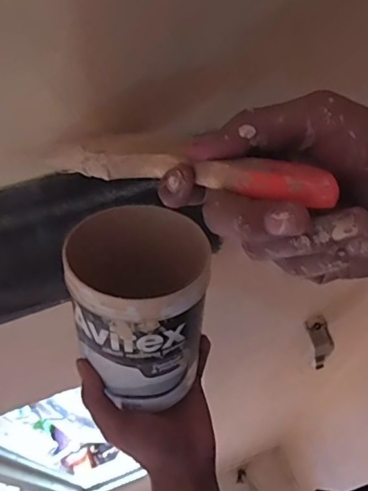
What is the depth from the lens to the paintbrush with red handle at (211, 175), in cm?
24.8
